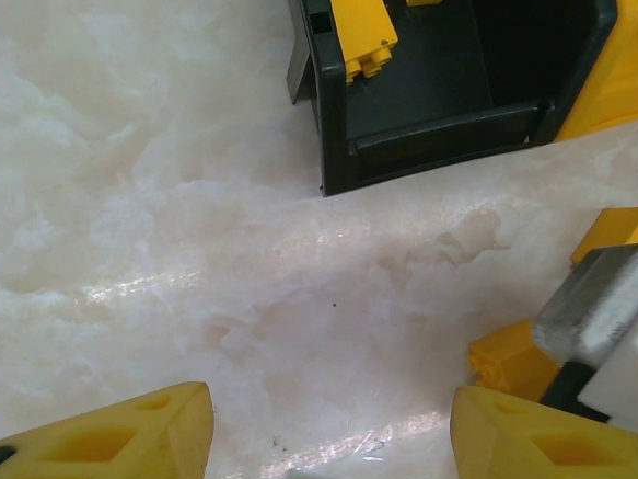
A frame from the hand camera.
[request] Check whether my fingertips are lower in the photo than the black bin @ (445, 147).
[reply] Yes.
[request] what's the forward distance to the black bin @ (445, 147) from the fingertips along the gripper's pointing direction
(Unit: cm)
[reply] Still 13.1 cm.
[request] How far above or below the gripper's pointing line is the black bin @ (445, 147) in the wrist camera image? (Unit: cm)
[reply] Moving 2.7 cm up aligns it.
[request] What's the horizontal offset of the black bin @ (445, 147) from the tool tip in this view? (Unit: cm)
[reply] 5.2 cm right, more or less.
